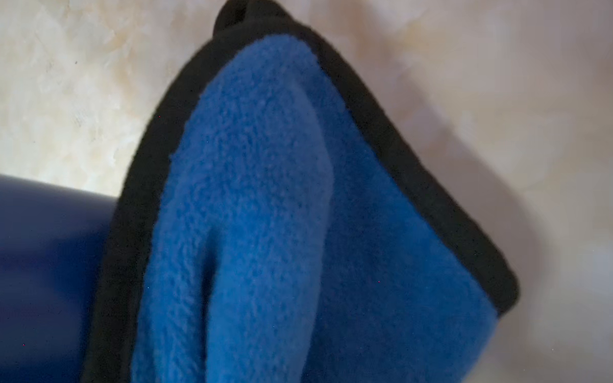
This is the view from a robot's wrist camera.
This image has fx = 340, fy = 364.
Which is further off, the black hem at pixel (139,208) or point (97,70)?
point (97,70)
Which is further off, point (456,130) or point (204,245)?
point (456,130)
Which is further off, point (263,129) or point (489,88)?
point (489,88)
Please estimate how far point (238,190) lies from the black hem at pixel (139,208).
24mm
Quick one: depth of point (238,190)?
74mm
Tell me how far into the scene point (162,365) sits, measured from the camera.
68mm
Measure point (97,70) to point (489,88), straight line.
235mm
